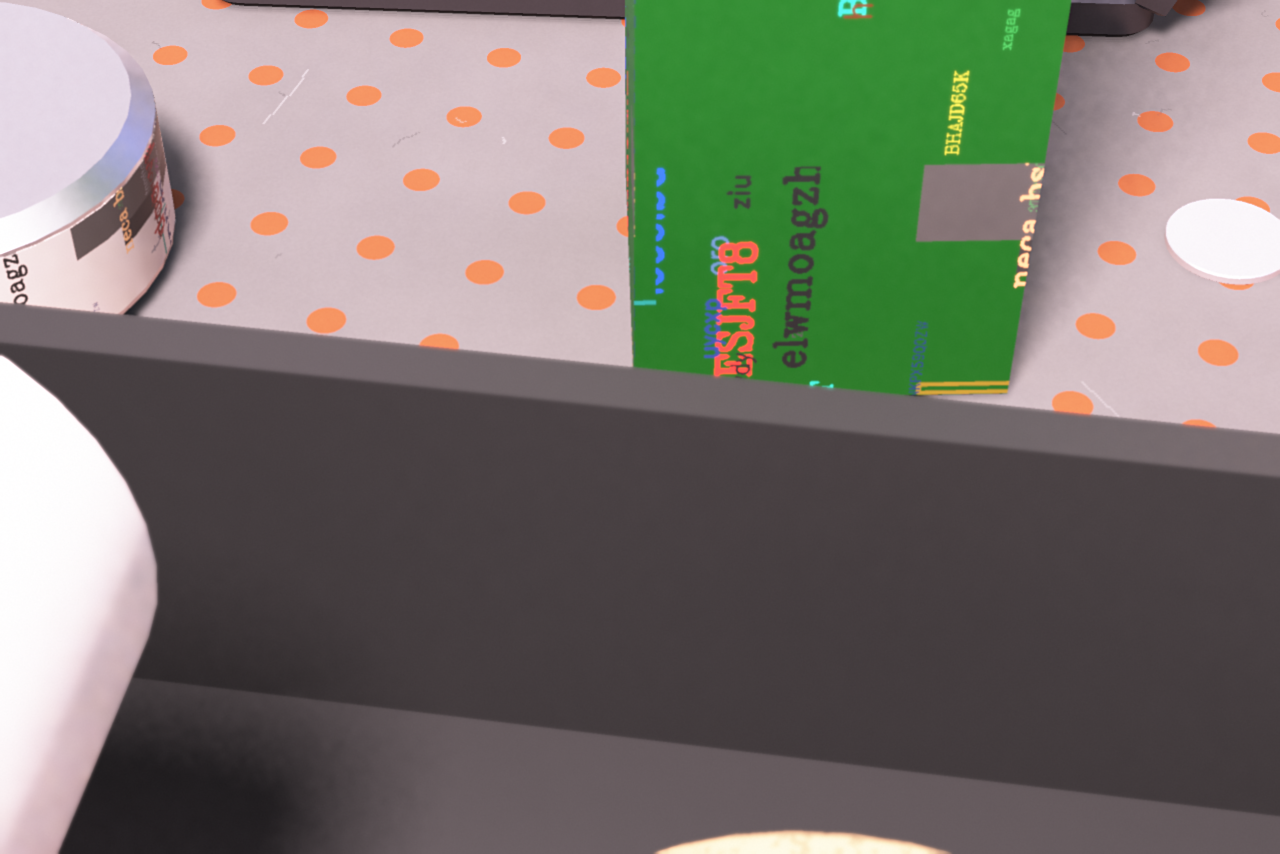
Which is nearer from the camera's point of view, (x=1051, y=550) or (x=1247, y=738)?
(x=1051, y=550)

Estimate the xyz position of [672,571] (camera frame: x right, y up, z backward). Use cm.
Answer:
(0.5, -2.1, -32.2)

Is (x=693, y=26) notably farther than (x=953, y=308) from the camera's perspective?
No

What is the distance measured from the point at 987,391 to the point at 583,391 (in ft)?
0.428

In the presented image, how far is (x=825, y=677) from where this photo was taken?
333 millimetres

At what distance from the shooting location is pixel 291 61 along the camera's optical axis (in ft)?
1.609

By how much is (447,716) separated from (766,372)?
0.095 metres

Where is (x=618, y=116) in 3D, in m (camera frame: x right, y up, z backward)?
(-0.005, 0.067, -0.476)

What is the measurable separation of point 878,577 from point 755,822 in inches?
1.89

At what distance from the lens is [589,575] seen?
32.5cm

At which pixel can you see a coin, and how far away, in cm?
(1225, 241), 44.2 cm

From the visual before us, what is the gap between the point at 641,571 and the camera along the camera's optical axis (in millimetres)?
323

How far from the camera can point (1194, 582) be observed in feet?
1.008

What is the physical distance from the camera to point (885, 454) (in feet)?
0.982

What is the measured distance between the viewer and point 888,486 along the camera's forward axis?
30.3cm

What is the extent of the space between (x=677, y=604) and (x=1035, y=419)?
6.2 centimetres

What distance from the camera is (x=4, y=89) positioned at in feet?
1.385

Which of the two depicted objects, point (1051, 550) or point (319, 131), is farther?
point (319, 131)
